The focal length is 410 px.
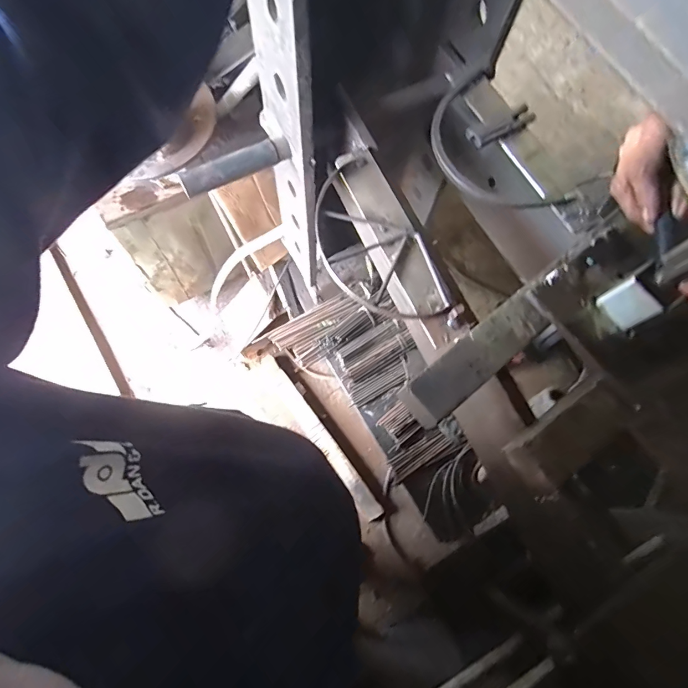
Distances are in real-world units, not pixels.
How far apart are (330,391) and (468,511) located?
616mm

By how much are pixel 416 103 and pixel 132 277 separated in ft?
3.71

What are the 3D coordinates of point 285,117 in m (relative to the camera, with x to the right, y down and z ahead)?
(-0.075, -0.292, 0.530)

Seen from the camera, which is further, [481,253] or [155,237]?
[481,253]

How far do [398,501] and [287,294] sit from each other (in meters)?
0.74

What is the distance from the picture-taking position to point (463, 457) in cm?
97.5

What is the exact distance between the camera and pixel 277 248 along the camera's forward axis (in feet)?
4.02

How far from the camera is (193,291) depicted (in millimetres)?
1413

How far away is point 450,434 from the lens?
977mm

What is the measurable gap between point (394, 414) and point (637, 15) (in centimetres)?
86.3

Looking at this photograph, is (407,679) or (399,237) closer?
(399,237)

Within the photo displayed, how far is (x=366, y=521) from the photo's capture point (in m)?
1.26

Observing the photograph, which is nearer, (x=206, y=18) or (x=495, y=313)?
(x=206, y=18)

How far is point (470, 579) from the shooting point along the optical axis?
1.06 meters

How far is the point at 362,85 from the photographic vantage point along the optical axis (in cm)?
66.2

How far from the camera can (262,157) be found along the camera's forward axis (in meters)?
0.58

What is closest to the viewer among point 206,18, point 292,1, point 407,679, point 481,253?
point 206,18

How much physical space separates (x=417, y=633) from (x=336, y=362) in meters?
0.72

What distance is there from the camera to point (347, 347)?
1.01 metres

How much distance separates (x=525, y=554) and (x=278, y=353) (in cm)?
93.1

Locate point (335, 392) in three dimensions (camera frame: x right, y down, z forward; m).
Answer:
(-0.029, 0.165, 1.402)

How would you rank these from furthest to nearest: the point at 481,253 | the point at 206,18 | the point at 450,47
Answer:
1. the point at 481,253
2. the point at 450,47
3. the point at 206,18

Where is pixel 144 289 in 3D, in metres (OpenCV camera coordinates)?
(-0.683, -0.185, 1.409)
